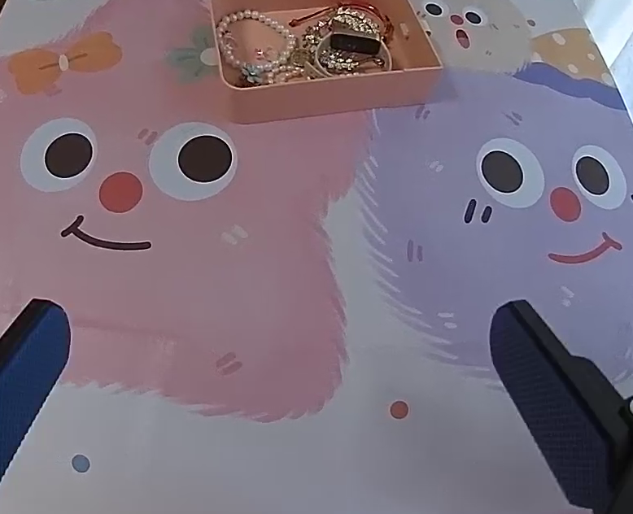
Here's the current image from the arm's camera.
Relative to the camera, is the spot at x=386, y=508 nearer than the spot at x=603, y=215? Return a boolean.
true
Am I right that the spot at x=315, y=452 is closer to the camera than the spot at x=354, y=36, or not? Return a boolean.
true
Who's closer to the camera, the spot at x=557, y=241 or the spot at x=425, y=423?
the spot at x=425, y=423
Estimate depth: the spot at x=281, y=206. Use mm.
370 millimeters
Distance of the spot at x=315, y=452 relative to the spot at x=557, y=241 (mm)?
254 millimeters
